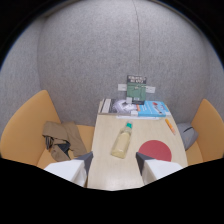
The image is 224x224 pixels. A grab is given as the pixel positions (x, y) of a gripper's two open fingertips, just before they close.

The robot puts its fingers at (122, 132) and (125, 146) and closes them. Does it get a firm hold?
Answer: No

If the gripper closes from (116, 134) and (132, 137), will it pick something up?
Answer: Yes

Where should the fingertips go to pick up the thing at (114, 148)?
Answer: [[115, 136], [132, 140]]

